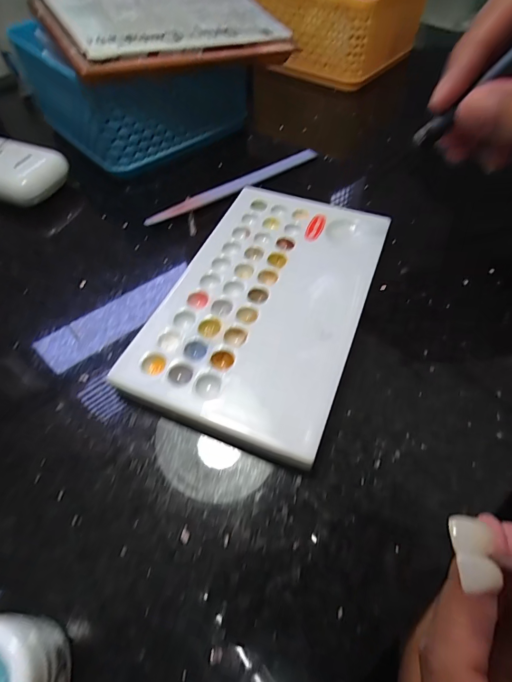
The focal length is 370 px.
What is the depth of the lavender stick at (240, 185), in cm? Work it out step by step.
Opposite edges: (143, 223), (316, 153)
Physical size ≈ 12.6 cm
Apparent size = √((316 - 143)² + (223 - 153)²) = 187 px
Depth = focal length × physical size / apparent size = 370 × 12.6 / 187 = 24.9 cm
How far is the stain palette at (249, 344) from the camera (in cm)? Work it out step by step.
Opposite edges: (285, 194), (205, 433)
Physical size ≈ 12.9 cm
Apparent size = √((285 - 205)² + (433 - 194)²) = 252 px
Depth = focal length × physical size / apparent size = 370 × 12.9 / 252 = 18.9 cm
